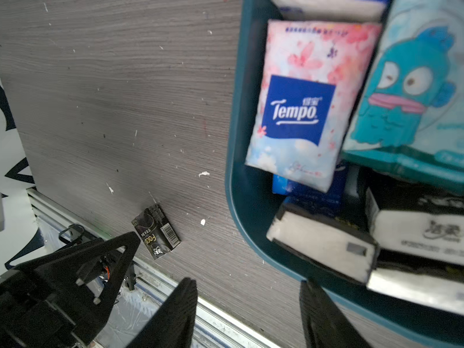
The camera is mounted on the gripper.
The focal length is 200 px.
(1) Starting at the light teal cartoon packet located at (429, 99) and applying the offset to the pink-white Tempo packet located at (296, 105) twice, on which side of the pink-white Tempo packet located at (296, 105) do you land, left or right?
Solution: left
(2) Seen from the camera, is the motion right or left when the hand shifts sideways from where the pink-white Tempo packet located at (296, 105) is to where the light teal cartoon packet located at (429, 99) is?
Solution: right
